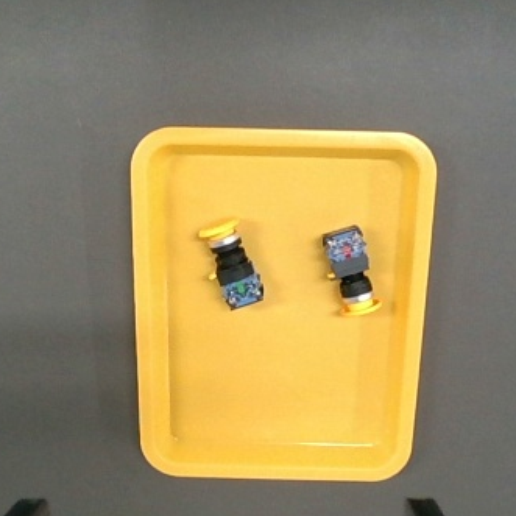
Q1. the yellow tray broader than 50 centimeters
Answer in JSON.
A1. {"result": false}

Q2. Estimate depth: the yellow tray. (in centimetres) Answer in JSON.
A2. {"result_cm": 60.0}

